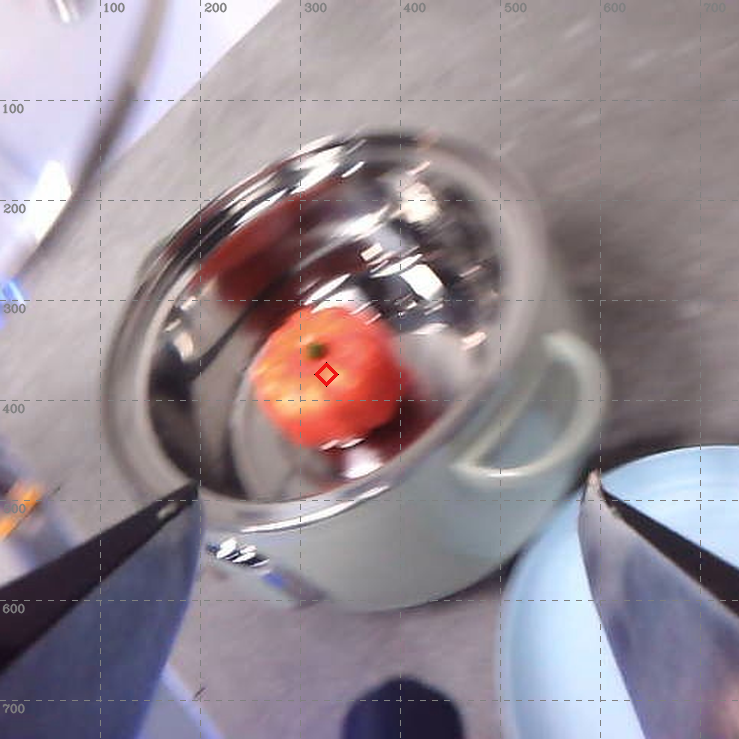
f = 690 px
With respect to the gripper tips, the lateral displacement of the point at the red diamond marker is 3.3 centimetres left.
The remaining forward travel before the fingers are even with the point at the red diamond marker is 21.0 centimetres.
